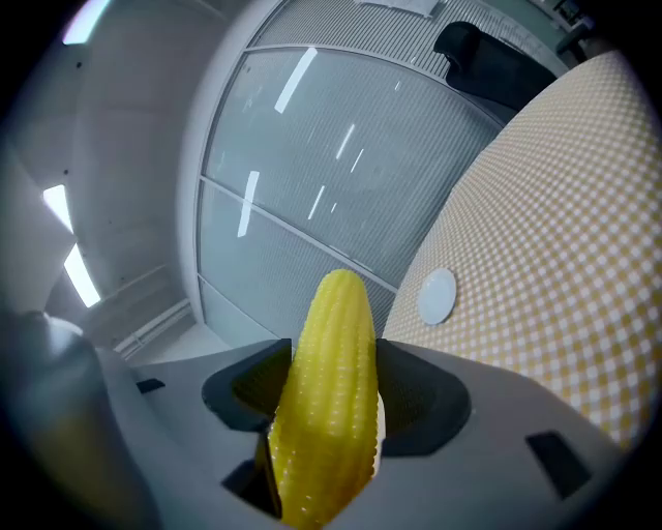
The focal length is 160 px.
Q1. Distance from camera: which is greater, the surface at (322, 232) or the surface at (366, 204)?
A1. The surface at (322, 232)

Q2. Distance from camera: which is greater, the surface at (398, 166) or the surface at (286, 282)?
A2. The surface at (286, 282)

Q3. Distance from camera: which is greater, the surface at (295, 307) or the surface at (390, 303)?
A3. The surface at (295, 307)

Q4. Estimate how far from the lens the surface at (460, 306) is.
A4. 25.3 cm

